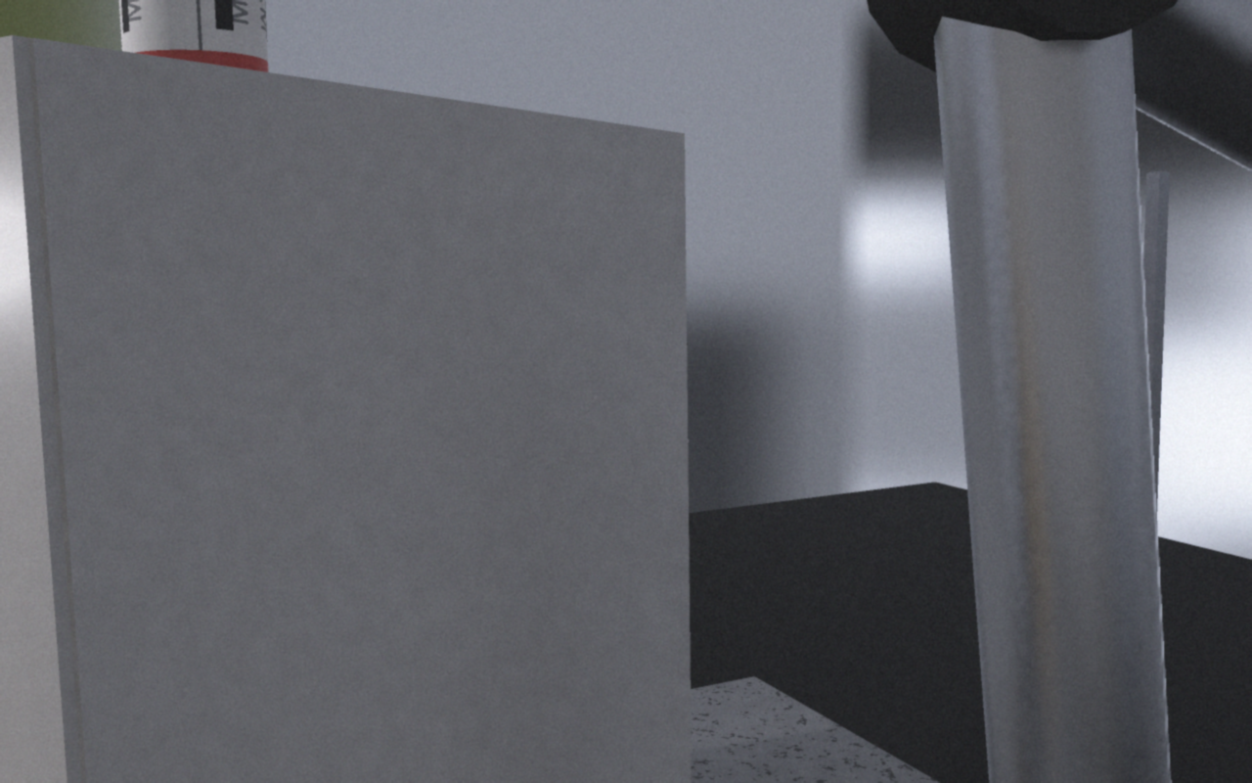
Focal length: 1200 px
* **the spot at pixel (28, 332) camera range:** 46.8 cm.
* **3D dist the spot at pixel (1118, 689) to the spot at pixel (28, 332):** 45.7 cm.
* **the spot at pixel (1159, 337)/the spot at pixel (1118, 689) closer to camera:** The spot at pixel (1118, 689).
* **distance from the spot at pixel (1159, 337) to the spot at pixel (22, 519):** 261.2 cm.
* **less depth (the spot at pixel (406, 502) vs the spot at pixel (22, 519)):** The spot at pixel (22, 519).
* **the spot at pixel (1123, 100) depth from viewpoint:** 46.7 cm.
